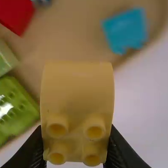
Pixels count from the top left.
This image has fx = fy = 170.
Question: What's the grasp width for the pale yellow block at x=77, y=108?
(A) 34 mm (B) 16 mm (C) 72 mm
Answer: A

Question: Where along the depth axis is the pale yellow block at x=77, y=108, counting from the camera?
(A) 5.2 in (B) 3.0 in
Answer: B

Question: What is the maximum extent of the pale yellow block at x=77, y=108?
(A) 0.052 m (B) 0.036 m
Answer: A

